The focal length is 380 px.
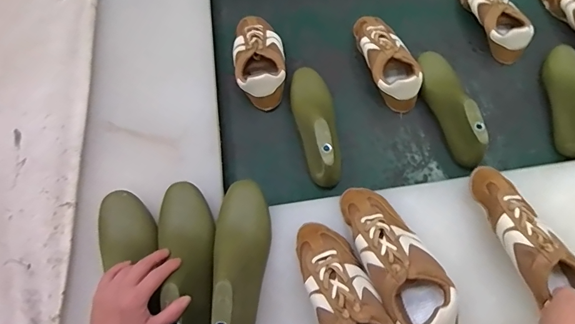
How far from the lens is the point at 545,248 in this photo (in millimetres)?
507

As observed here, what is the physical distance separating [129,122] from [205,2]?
1.117 ft

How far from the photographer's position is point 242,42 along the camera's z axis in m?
0.778

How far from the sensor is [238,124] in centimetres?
74.2

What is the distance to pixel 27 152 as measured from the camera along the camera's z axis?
0.677m

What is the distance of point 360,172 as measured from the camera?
0.696m

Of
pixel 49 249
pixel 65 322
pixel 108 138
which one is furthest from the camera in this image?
pixel 108 138

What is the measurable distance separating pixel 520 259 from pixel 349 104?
1.287ft

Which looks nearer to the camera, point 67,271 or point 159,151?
point 67,271

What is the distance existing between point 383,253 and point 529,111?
43.9 centimetres

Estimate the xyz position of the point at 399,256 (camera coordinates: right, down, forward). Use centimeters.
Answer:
(15.3, 12.9, 53.0)

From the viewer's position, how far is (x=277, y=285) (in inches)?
22.87

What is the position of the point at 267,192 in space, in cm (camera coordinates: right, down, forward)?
(-3.5, 5.2, 67.8)

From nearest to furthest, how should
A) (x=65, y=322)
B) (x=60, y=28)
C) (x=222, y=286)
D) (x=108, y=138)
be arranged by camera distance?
(x=222, y=286) < (x=65, y=322) < (x=108, y=138) < (x=60, y=28)

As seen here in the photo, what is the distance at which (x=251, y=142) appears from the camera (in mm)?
728

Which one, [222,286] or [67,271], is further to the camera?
[67,271]

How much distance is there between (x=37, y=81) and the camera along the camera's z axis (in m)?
0.741

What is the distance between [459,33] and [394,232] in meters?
0.510

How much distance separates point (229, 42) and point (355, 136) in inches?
13.23

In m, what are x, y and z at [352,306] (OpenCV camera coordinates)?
(0.083, 0.183, 0.499)

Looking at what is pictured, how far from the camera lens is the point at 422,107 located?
0.749 metres

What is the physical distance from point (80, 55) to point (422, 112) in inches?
26.67

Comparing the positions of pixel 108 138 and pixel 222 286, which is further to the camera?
pixel 108 138
